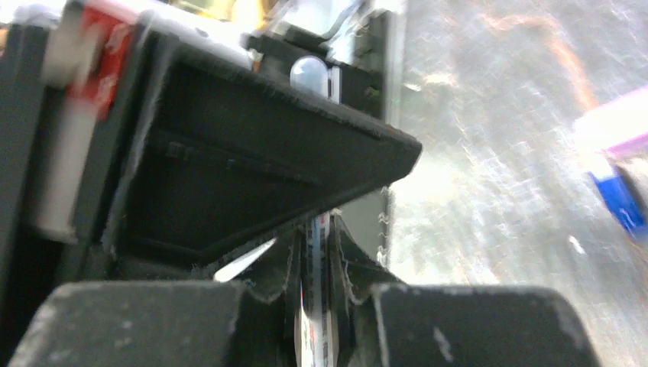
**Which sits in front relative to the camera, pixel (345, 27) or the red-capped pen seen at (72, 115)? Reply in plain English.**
It looks like the red-capped pen seen at (72, 115) is nearer.

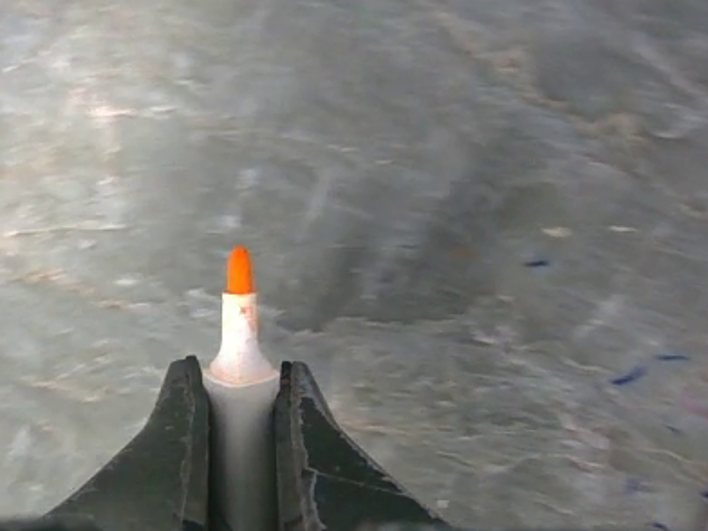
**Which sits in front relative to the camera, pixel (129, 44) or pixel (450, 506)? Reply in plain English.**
It looks like pixel (129, 44) is nearer.

